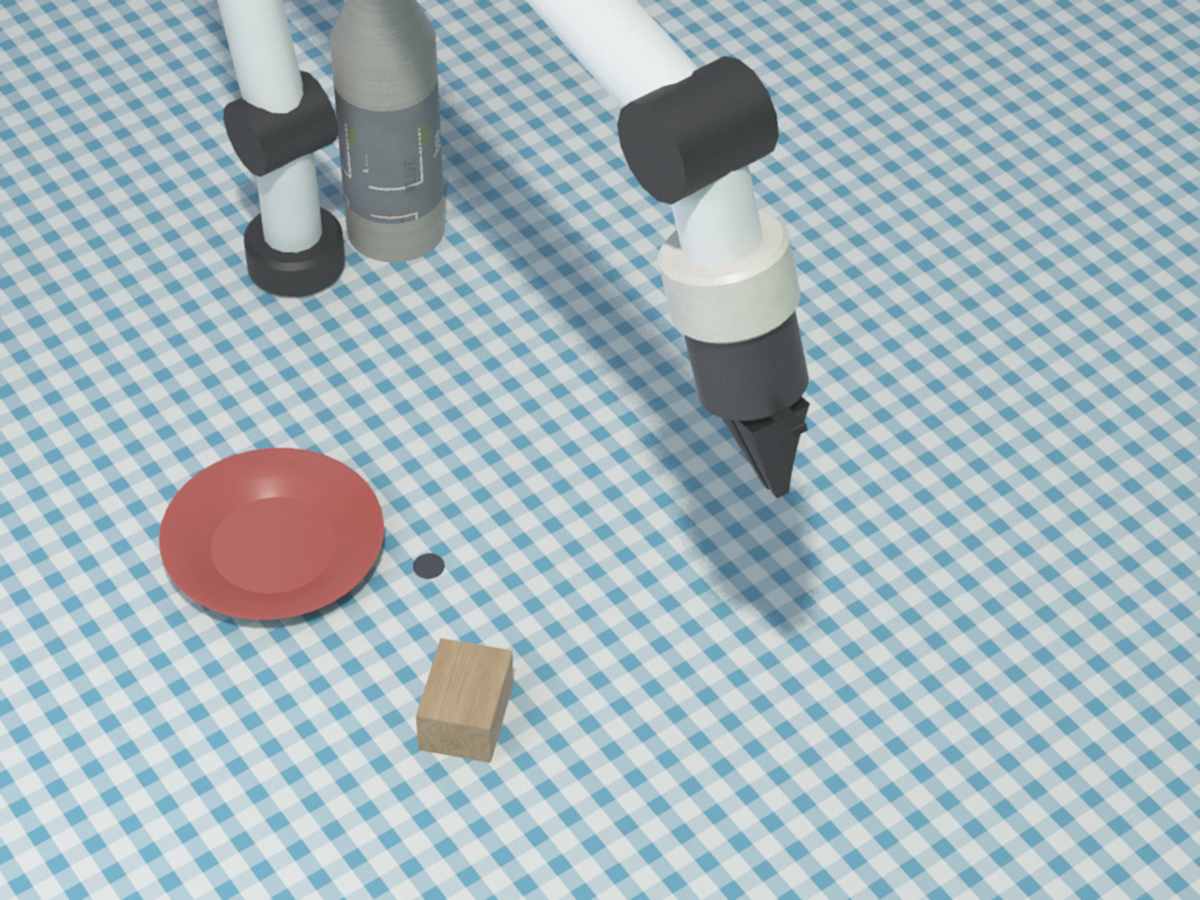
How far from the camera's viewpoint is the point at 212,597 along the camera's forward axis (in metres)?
1.656

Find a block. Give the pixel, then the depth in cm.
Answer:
[465,700], 157.5 cm

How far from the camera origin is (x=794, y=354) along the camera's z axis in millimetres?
1345

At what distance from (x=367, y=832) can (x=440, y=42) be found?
2.545 ft

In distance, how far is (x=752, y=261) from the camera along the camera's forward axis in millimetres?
1301

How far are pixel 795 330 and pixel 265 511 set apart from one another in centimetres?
51.8

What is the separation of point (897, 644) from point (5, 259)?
0.744 m

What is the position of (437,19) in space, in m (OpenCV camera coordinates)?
(-0.137, -0.362, 2.089)

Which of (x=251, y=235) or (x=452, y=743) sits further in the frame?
(x=251, y=235)

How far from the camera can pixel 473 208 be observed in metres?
1.934

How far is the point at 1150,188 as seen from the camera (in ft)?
6.426

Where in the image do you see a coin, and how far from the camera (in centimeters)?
[428, 566], 169.2 centimeters

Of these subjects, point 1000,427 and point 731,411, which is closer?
point 731,411

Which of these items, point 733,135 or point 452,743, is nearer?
point 733,135

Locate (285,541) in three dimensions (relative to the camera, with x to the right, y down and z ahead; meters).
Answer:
(-0.216, 0.063, 1.703)

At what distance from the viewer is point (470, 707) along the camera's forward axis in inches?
61.86

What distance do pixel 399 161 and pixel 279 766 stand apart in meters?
0.478

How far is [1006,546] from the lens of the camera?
1713mm

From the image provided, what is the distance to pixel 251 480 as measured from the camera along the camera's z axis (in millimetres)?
1731
